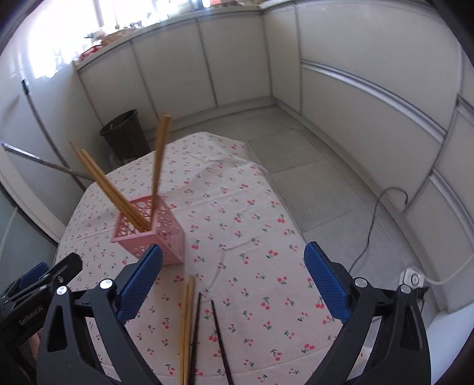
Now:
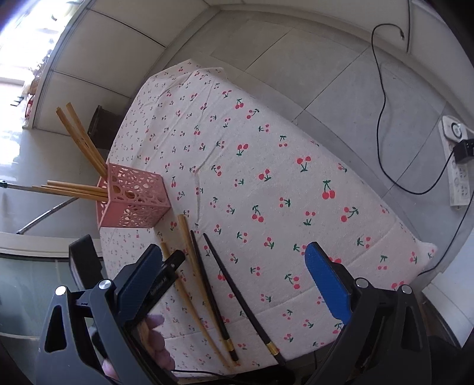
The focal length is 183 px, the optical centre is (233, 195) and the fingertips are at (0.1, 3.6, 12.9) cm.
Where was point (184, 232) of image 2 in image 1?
[189, 290]
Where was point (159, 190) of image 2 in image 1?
[180, 243]
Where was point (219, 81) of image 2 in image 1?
[270, 189]
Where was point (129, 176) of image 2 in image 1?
[166, 217]
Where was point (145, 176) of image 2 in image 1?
[175, 225]
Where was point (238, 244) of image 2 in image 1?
[240, 319]
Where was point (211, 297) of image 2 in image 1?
[193, 350]
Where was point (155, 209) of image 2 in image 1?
[171, 258]
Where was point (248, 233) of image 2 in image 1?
[253, 314]
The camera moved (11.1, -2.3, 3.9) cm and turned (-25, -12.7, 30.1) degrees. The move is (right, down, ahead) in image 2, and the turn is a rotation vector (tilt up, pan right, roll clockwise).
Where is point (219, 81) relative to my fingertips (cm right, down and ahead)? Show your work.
Match in image 1: (270, 189)
Lens distortion: large, but it has little effect on this depth
With the camera's turn undone = (270, 189) rotated by (25, 12.7, -30.1) degrees = (289, 67)
Shift in x = 289 - 219 = 70 px
Pixels from centre = 289 - 233 = 56 px
Depth = (focal length * move right - pixels from centre * move ahead) / shift = (183 * 11.1 - 56 * 3.9) / 70 = (2031.3 - 218.4) / 70 = 1812.9 / 70 = 25.9 cm
Right of the camera: about -2.3 cm
Down from the camera: about -18.8 cm
Offset = (right, down, depth) - fingertips = (-2.3, -18.8, 25.9) - (0.1, 3.6, 12.9) = (-2.4, -22.4, 13.0) cm
Between the fingers? no
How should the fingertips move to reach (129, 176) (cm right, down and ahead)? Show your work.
Match in image 1: (166, 217)
Lens distortion: too large to triangulate
Depth: about 23.4 cm
Right of the camera: about -15.3 cm
Down from the camera: about -2.8 cm
Offset = (right, down, depth) - fingertips = (-15.3, -2.8, 23.4) - (0.1, 3.6, 12.9) = (-15.4, -6.4, 10.5) cm
Between the fingers? no
